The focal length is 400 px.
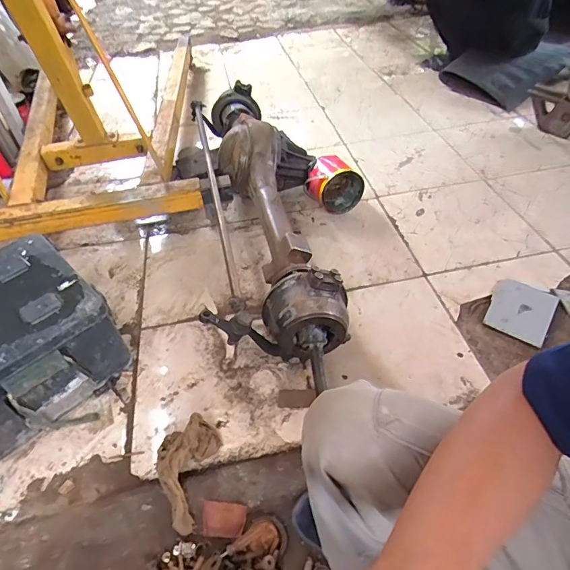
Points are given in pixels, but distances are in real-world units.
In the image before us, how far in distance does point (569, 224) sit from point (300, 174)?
85.1 centimetres

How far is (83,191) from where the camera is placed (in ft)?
5.187

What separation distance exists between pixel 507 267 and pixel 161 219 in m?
1.114

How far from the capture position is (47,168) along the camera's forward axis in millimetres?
1490

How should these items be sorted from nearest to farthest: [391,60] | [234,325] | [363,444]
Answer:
[363,444] → [234,325] → [391,60]

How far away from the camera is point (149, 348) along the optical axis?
1.053 m

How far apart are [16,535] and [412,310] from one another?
3.203 ft

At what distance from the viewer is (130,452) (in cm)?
86.9

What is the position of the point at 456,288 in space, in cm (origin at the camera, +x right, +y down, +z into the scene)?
(47.4, 0.8, 111.7)

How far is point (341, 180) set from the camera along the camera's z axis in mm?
1397

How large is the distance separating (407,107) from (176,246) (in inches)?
49.10

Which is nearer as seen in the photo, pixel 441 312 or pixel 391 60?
pixel 441 312

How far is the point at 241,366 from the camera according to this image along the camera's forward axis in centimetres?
100.2

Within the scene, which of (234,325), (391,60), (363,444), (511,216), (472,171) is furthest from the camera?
(391,60)

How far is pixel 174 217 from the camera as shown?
141.5 centimetres

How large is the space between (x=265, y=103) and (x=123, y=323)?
1.415m

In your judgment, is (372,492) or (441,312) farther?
(441,312)

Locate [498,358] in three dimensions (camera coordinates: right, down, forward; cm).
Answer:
(50.2, 17.2, 95.0)

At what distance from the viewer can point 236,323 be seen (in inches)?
33.50

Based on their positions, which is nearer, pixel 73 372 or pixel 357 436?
pixel 357 436

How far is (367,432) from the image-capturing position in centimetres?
35.9

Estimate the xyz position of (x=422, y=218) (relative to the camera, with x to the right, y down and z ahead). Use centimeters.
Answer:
(45.4, -21.9, 132.9)

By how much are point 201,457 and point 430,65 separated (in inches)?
83.35
